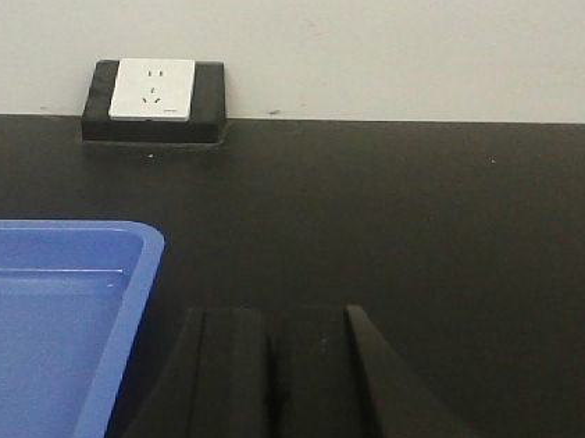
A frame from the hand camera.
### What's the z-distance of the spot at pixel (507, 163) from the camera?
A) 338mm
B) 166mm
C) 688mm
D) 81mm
C)

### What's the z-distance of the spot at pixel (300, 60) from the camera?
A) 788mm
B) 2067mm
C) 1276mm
A)

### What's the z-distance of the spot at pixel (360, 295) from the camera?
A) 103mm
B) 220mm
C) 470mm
C)

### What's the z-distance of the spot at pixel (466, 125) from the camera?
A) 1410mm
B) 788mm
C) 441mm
B)

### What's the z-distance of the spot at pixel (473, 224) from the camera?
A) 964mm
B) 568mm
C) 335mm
B)

